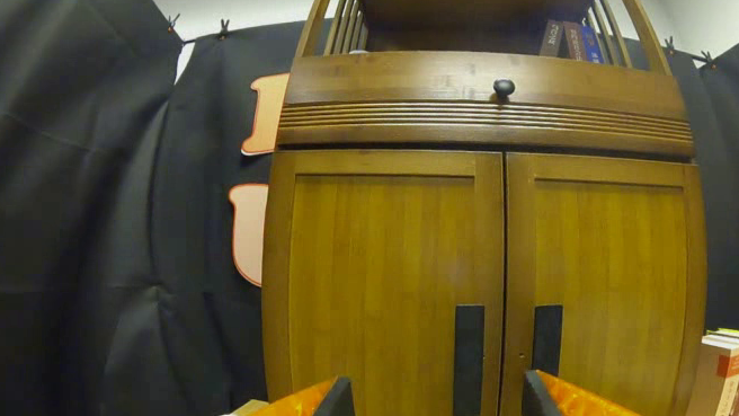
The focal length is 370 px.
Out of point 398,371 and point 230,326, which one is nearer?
point 398,371

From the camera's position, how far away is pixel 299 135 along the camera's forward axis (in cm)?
43.3

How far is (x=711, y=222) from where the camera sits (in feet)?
2.360

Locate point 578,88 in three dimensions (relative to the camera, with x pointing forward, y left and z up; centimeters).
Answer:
(38.3, -26.1, 17.9)

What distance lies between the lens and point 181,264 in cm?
96.0

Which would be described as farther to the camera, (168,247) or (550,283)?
(168,247)

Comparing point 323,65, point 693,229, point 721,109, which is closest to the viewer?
point 693,229

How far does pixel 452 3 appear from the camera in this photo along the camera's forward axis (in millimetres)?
743

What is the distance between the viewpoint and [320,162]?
417 mm

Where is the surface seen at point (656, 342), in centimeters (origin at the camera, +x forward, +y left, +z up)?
(30.5, -33.9, -18.9)

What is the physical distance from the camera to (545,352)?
0.318 m

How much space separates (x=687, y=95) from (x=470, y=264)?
1.181 metres

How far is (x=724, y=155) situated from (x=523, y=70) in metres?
1.008

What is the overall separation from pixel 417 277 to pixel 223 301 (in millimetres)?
800

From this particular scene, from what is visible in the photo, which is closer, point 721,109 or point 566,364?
point 566,364

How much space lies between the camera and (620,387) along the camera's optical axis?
0.311 metres

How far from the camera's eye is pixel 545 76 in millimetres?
396

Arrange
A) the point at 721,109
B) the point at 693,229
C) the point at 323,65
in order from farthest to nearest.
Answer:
the point at 721,109 > the point at 323,65 > the point at 693,229

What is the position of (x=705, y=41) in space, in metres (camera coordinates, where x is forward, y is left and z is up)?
(1.013, -1.615, 1.004)

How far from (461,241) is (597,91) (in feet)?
0.948

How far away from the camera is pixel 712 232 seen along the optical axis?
0.713m

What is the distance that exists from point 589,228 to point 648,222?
0.084 m

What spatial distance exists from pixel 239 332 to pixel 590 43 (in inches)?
48.15
